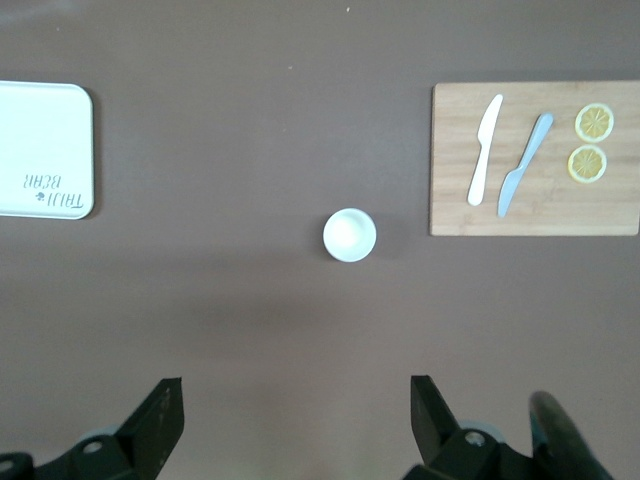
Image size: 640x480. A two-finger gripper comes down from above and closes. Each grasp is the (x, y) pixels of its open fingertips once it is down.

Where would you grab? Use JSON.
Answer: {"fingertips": [[322, 221], [377, 229]]}

